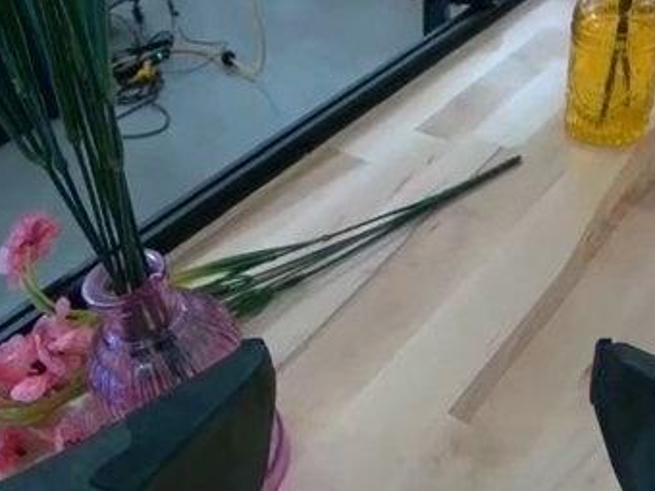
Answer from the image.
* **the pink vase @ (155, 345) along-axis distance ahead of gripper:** 104 millimetres
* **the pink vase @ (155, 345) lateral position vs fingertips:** 92 millimetres to the left
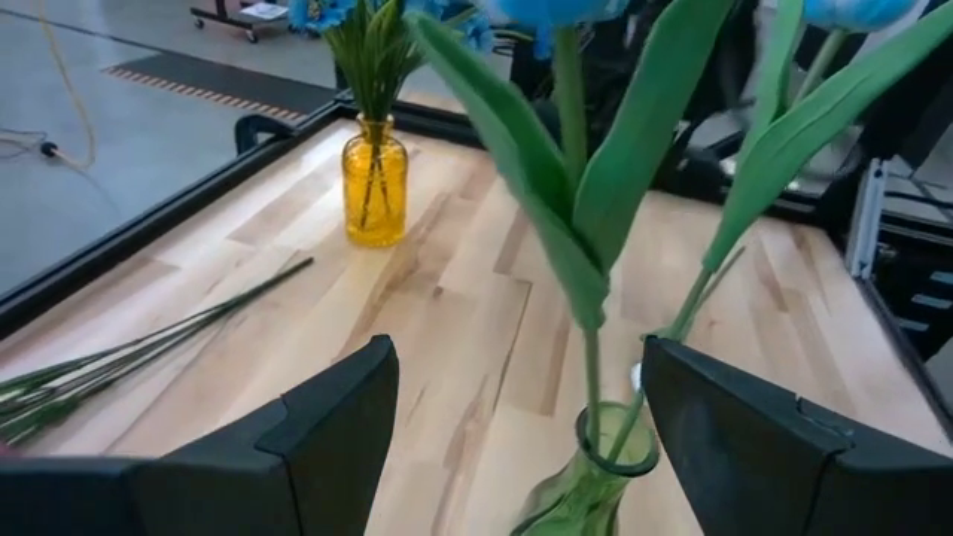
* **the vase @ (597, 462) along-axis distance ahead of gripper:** 62 millimetres
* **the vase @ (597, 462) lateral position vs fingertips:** 38 millimetres to the right
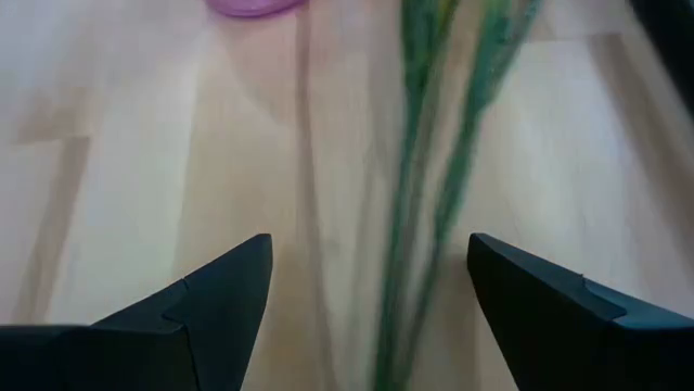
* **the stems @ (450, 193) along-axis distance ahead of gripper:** 15 millimetres
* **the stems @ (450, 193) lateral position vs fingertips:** 25 millimetres to the right
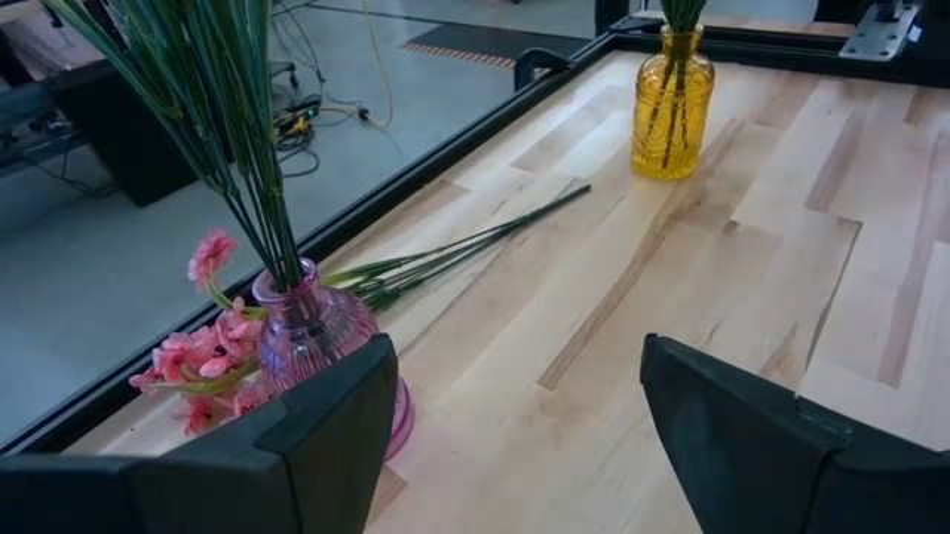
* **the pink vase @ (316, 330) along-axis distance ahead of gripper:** 107 millimetres
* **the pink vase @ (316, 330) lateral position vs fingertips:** 87 millimetres to the left
